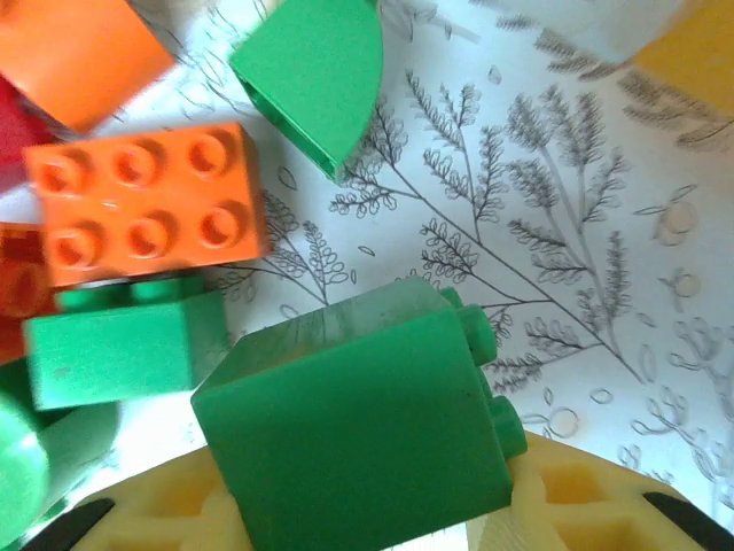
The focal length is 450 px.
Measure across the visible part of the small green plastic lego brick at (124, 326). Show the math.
Actual size ≈ 2.5 cm
Edges: (119, 285), (134, 396)
Apparent size = √((134 − 119)² + (396 − 285)²) = 112 px
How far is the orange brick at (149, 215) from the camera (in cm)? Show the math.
Actual size ≈ 3.1 cm
Edges: (138, 134), (157, 271)
Apparent size = √((157 − 138)² + (271 − 134)²) = 138 px
Depth = focal length × actual size ÷ apparent size = 450 × 3.1 ÷ 138 = 10.1 cm
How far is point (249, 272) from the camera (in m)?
0.123
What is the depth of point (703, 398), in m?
0.135
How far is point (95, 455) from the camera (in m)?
0.114
